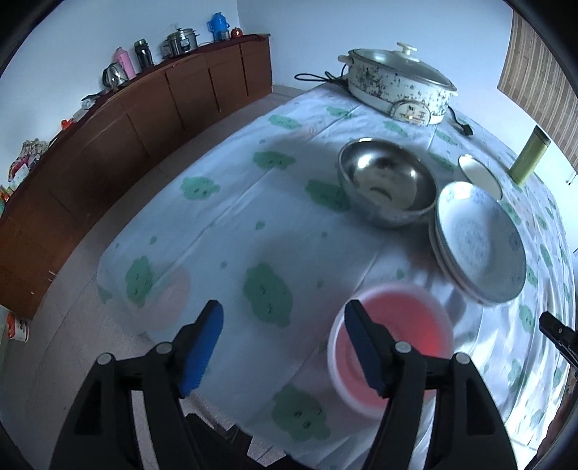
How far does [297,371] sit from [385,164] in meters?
0.265

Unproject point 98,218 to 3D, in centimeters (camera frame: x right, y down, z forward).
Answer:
(-150.8, -24.1, 133.6)

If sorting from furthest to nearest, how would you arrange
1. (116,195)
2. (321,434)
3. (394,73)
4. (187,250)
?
(116,195) → (394,73) → (187,250) → (321,434)

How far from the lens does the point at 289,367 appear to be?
0.607 feet

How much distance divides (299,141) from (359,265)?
23.2 cm

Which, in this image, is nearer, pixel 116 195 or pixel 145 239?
pixel 145 239

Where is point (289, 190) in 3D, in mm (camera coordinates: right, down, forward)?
(8, -76, 286)

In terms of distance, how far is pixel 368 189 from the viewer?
25.9cm

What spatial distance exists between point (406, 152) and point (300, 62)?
2.210 meters

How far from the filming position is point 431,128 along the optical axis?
0.384 m

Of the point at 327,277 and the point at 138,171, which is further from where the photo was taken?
the point at 138,171

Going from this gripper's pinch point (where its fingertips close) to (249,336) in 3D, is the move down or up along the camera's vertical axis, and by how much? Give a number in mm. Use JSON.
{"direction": "down", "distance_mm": 51}

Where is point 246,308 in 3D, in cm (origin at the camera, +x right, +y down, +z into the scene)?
(-3.7, 6.1, 21.4)

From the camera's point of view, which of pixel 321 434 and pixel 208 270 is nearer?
pixel 321 434

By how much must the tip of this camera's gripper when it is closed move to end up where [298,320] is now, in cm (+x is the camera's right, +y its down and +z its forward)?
(1.6, 3.6, 7.6)

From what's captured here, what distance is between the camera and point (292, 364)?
0.186 m

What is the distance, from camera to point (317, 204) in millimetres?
273

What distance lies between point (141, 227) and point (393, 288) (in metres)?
0.321

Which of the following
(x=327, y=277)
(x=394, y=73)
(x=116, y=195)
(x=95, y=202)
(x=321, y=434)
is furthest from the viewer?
(x=116, y=195)

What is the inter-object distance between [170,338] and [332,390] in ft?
0.560

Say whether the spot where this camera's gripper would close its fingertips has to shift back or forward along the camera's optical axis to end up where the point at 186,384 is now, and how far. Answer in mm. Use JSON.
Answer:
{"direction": "back", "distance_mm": 68}

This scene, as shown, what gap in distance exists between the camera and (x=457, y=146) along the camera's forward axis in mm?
354

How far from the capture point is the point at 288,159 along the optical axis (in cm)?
31.8

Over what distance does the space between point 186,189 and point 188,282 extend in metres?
0.147

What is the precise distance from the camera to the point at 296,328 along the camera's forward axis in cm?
20.3

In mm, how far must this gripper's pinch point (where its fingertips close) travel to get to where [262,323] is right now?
88

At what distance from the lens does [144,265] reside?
0.791 feet
